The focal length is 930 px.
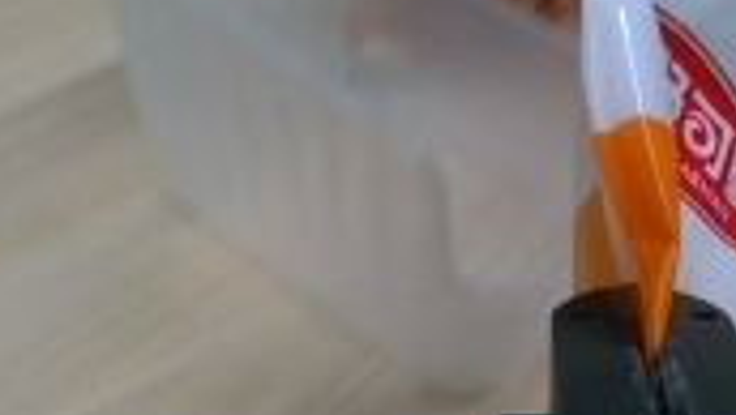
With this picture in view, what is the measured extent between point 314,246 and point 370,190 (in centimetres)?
4.1

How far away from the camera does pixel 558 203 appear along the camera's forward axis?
295mm

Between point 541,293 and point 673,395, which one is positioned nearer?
point 673,395

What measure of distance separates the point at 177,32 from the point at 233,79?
0.02m

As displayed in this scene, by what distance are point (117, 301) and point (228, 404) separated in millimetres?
46

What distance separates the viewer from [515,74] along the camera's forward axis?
278 millimetres

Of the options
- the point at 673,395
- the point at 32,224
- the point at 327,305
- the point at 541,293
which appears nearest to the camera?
the point at 673,395

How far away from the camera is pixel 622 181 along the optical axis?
3.86 inches

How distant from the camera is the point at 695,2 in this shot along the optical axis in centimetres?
12.4

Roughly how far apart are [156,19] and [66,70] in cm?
12.0

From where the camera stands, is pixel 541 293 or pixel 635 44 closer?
pixel 635 44

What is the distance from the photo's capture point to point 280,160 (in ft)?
0.74

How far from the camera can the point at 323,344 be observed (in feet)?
0.85

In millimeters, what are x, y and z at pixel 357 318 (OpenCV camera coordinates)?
(-2, 29, 246)

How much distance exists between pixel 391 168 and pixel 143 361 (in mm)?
100

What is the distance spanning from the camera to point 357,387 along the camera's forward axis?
25.1 centimetres

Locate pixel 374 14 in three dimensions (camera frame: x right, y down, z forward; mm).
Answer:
(4, -61, 313)

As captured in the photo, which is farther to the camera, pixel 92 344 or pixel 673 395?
pixel 92 344

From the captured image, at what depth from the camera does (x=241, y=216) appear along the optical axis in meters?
0.26

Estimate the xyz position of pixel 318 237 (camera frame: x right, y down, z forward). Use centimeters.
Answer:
(-1.1, 0.8, 23.5)

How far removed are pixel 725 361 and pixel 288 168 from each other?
0.15 meters

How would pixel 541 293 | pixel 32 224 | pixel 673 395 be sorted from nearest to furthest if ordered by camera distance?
pixel 673 395
pixel 541 293
pixel 32 224

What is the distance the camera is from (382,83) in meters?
0.33
